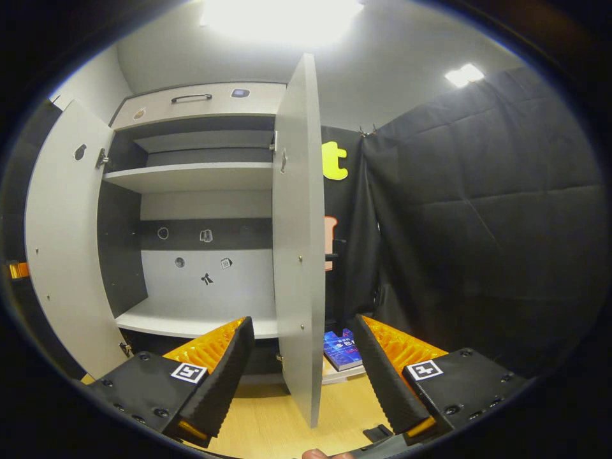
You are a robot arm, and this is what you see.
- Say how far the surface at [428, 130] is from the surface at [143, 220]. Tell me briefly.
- Estimated: 125.8 centimetres.
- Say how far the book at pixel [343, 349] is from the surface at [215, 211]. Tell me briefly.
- Estimated: 72.6 centimetres.
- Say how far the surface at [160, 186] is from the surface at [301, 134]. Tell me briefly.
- Estimated: 51.8 centimetres.
